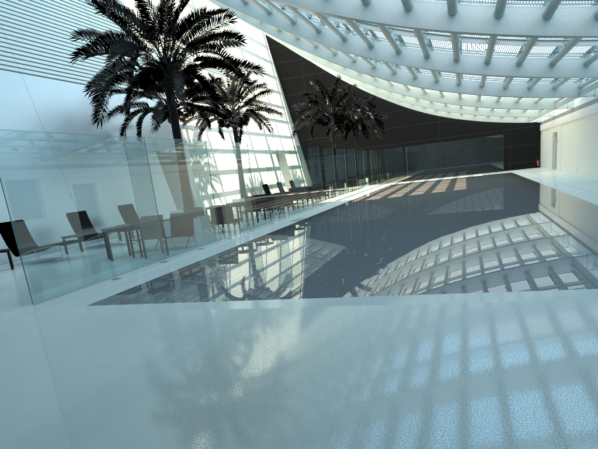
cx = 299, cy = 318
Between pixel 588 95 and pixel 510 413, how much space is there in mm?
22774

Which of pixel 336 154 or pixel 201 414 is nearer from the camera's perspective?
pixel 201 414

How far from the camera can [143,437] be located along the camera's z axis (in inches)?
130

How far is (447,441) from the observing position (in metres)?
2.85

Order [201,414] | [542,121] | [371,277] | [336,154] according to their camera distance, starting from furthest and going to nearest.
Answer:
[542,121], [336,154], [371,277], [201,414]

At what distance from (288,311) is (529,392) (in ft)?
10.3

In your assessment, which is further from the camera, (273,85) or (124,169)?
(273,85)

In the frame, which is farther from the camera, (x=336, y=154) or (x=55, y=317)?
(x=336, y=154)

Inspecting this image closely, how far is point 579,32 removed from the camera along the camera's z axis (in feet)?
34.2

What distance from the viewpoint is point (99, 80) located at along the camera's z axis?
42.0ft

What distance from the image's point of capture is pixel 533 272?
21.9 ft

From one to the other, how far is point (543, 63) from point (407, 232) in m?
8.81

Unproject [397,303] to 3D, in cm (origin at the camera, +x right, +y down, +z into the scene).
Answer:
(114, -19, 587)

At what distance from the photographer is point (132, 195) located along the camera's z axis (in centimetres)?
1052

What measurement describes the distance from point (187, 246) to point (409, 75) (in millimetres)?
15436

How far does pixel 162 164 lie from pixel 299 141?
33963 mm

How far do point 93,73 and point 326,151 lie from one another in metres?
10.8

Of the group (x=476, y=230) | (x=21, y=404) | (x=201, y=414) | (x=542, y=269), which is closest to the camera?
(x=201, y=414)

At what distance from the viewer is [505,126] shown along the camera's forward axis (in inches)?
1514

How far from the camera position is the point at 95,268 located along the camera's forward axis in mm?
9427

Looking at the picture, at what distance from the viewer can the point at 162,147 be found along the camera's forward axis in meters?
11.6

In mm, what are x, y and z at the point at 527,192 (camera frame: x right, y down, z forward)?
(8365, -4631, 18628)

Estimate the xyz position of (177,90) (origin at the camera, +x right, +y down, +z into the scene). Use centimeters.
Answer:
(-298, -558, 1245)
